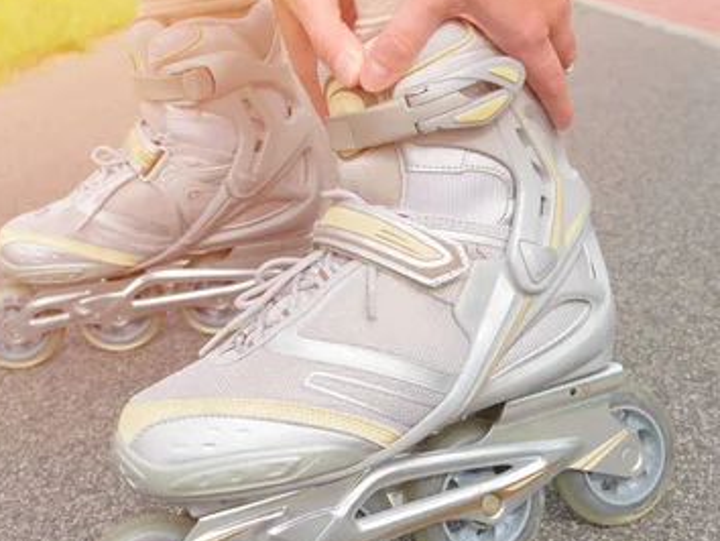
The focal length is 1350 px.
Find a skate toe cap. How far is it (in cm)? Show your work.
Position in the image: (228, 446)
Edges: (116, 446), (387, 442)
Size in pixels = √((387 - 116)² + (446 - 442)²) = 271 px
Physical size ≈ 13.8 cm
Distance from the camera = focal length · physical size / size in pixels = 1350 · 13.8 / 271 = 68.7 cm
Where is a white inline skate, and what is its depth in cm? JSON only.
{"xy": [385, 385], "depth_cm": 71.0}
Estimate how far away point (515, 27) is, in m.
0.726
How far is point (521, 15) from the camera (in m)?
0.724
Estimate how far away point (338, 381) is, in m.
0.709
